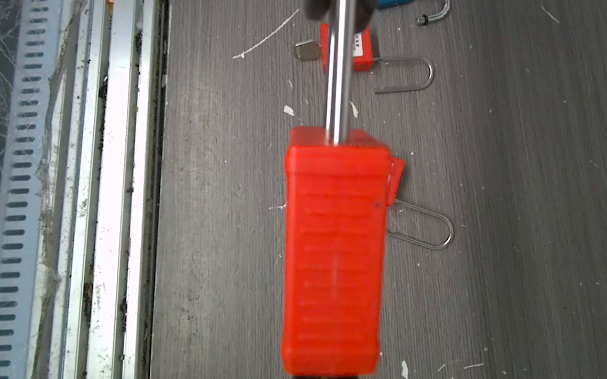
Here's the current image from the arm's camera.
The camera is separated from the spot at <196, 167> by 326 mm.
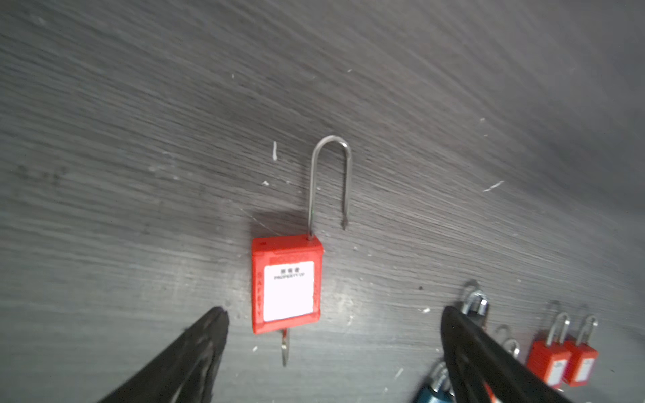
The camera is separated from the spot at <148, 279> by 118 mm.
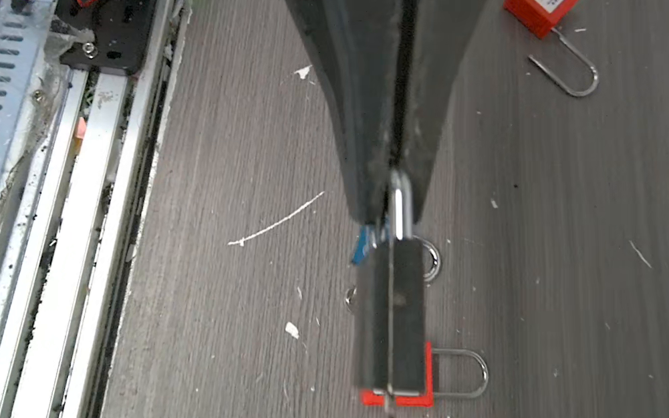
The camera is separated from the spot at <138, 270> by 311 mm.
